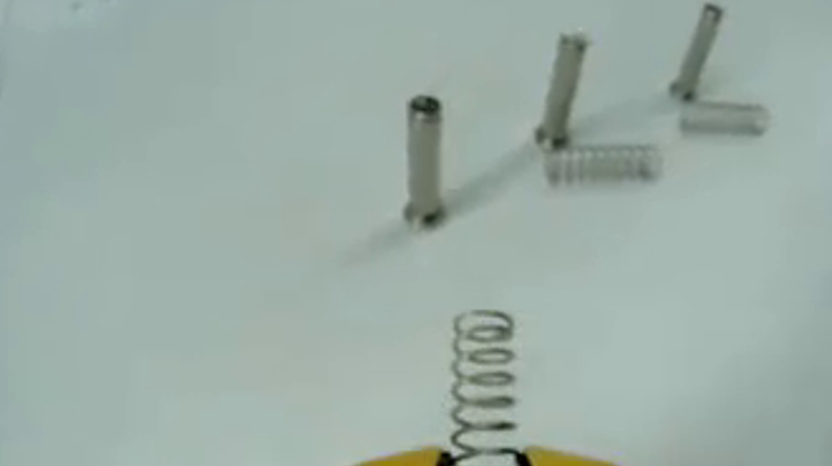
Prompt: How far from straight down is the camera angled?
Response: 37°

